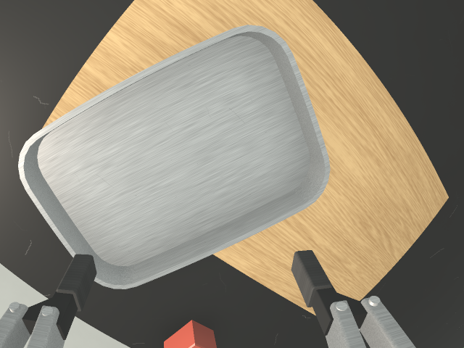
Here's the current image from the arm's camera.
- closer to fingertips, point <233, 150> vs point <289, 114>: Point <233, 150>
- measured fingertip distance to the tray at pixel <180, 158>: 133 mm
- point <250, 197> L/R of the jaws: Right
